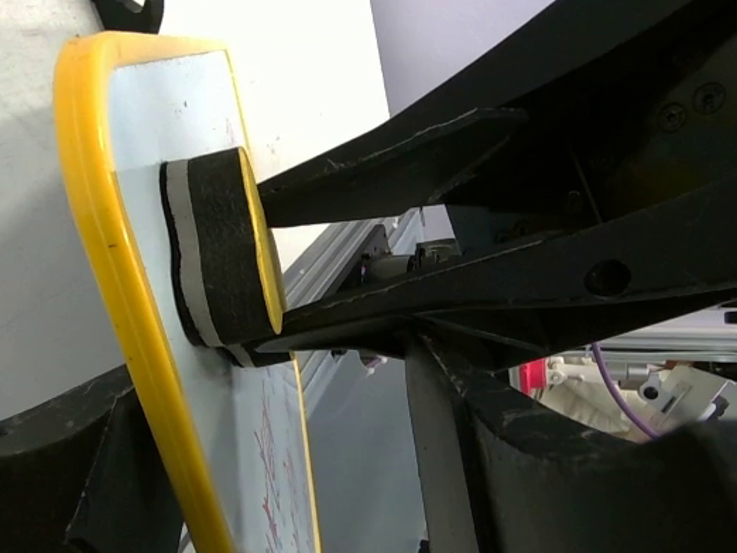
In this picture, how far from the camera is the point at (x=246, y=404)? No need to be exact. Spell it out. One hundred thirty-four millimetres
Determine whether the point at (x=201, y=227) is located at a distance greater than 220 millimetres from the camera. No
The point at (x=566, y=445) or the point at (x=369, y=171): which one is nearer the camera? The point at (x=566, y=445)
